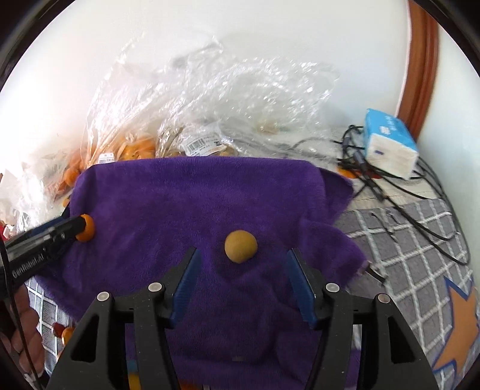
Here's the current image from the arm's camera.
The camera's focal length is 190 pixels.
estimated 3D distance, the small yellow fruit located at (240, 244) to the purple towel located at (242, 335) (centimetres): 7.5
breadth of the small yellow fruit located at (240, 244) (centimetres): 2.7
